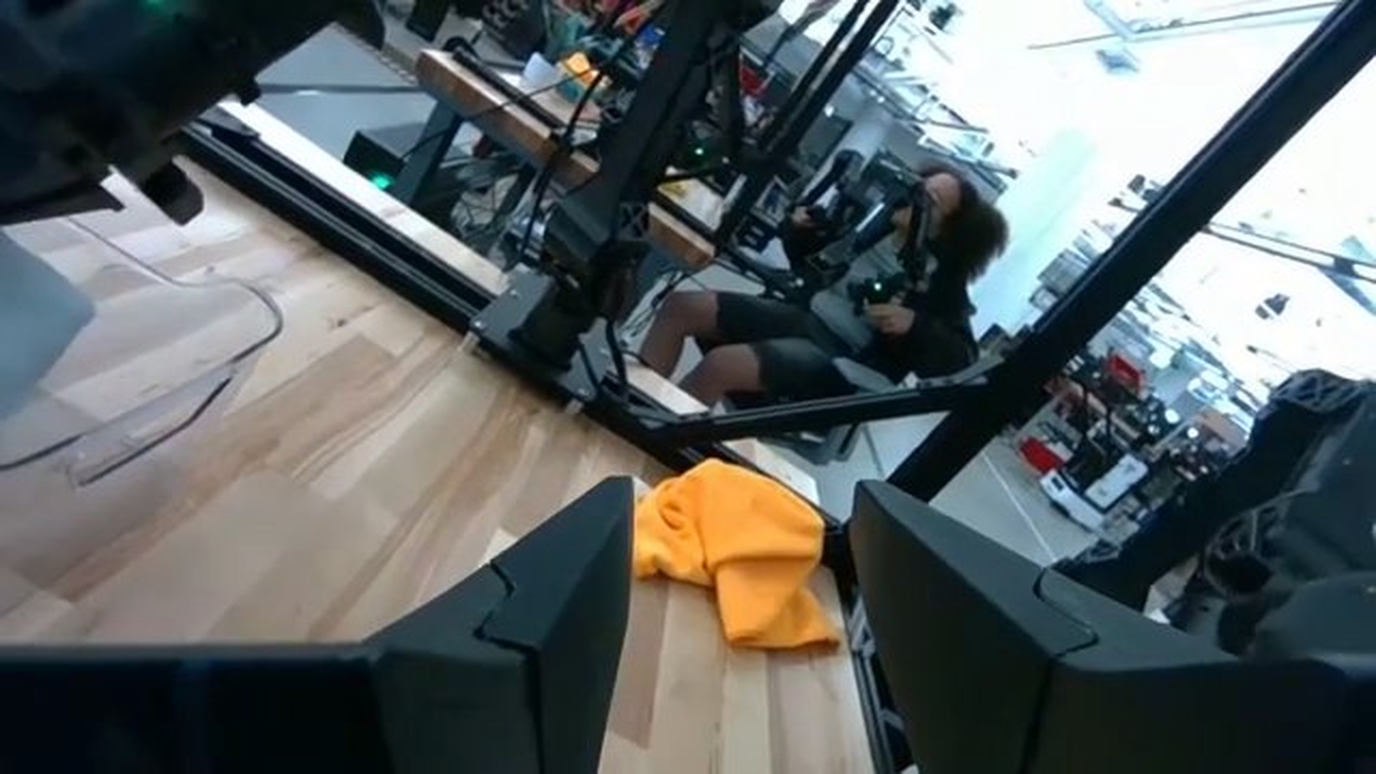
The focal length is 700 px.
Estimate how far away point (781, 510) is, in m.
0.57
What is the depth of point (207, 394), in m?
0.40
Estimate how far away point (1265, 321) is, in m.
4.28
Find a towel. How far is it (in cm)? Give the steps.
Pixel: (727, 529)
Edges: (725, 464), (740, 646)
Size in the image = sqrt((740 - 725)^2 + (646 - 464)^2) = 183 px
Actual size ≈ 14.7 cm
Distance = focal length * actual size / size in the image = 700 * 14.7 / 183 = 56.2 cm
